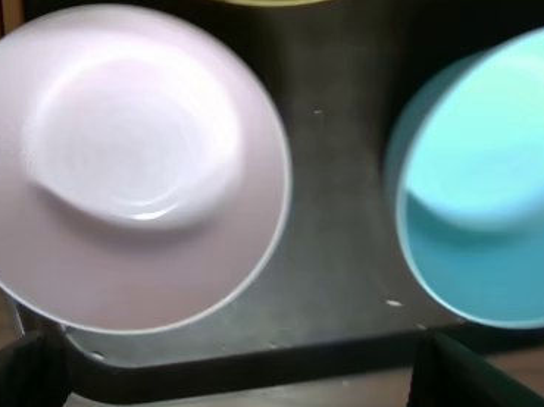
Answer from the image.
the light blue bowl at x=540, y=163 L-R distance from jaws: Right 145 millimetres
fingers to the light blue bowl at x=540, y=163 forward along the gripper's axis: 133 millimetres
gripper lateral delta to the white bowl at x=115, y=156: Left 48 millimetres
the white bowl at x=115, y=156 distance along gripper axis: 122 millimetres
